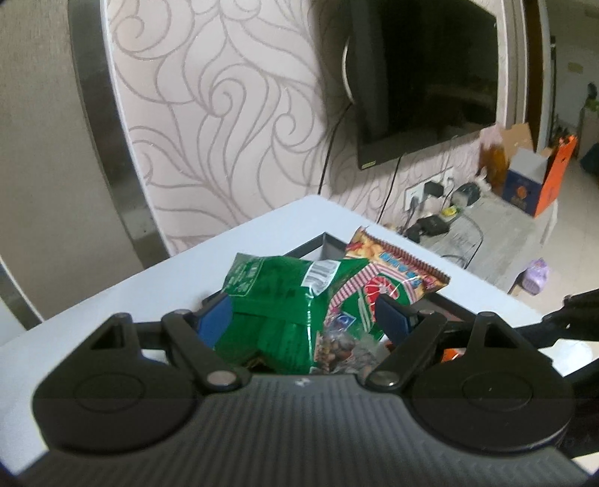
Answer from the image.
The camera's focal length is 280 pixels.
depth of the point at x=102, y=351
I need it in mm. 62 millimeters.
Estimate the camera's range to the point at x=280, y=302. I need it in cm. 16.9 centimeters.
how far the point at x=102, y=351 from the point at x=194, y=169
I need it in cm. 47.9 centimeters.
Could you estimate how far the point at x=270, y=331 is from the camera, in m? 0.161 meters.
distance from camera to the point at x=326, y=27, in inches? 19.6 inches.
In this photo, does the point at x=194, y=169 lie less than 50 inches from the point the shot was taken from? Yes.
